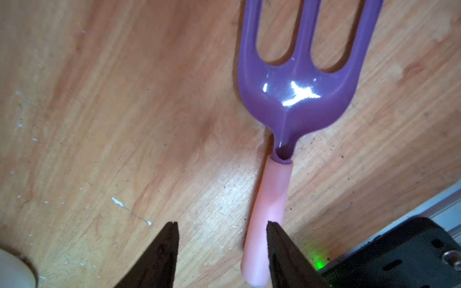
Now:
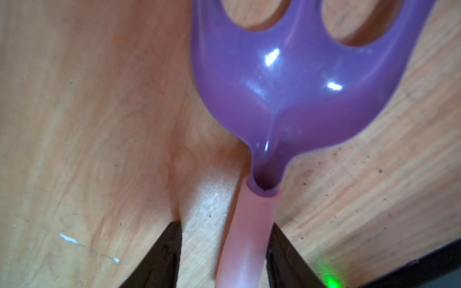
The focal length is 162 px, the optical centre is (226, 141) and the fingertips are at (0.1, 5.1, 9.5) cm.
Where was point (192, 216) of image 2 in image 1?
[212, 186]
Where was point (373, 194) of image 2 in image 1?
[339, 174]
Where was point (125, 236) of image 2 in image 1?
[160, 201]
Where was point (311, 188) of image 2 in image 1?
[296, 168]
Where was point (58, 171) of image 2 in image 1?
[124, 147]
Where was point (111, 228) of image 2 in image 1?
[151, 193]
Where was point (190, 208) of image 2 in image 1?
[211, 179]
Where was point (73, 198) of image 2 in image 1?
[129, 168]
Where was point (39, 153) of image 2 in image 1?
[115, 133]
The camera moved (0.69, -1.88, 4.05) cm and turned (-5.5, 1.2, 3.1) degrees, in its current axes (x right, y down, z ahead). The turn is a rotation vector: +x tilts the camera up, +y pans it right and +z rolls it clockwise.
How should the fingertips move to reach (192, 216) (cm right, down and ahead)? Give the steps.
Match in image 1: (212, 186)
Lens distortion: small
Corrected for the turn = (212, 186) rotated by (5.5, -1.2, -3.1) degrees = (211, 170)
Parallax in y = 170 − 216 = -46 px
Pixels from centre = 170 − 141 = 29 px
Depth = (focal length × move down − pixels from centre × move ahead) / parallax = (162 × (-1.88) − 29 × 4.05) / (-46) = (-304.56 − 117.45) / (-46) = -422.01 / (-46) = 9.2 cm
Right of the camera ≈ -1.9 cm
Down from the camera ≈ 4.0 cm
From the fingertips = (right, down, depth) − fingertips = (-1.9, 4.0, 9.2) − (0.1, 5.1, 9.5) = (-2.0, -1.1, -0.3) cm
Is that point where the fingertips would close? maybe
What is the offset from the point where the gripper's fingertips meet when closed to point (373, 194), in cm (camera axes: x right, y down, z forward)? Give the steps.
Match in image 1: (339, 174)
Lens distortion: small
Corrected for the turn = (339, 174) rotated by (5.5, -1.2, -3.1) degrees = (334, 152)
Parallax in y = 152 − 194 = -42 px
Pixels from centre = 152 − 141 = 11 px
Depth = (focal length × move down − pixels from centre × move ahead) / parallax = (162 × (-1.88) − 11 × 4.05) / (-42) = (-304.56 − 44.55) / (-42) = -349.11 / (-42) = 8.3 cm
Right of the camera = (x − centre x) × depth / focal length = (373 − 226) × 8.3 / 162 = 7.5 cm
Down from the camera = (y − centre y) × depth / focal length = (194 − 141) × 8.3 / 162 = 2.7 cm
From the fingertips = (right, down, depth) − fingertips = (7.5, 2.7, 8.3) − (0.1, 5.1, 9.5) = (7.4, -2.4, -1.2) cm
Is that point where the fingertips would close? no
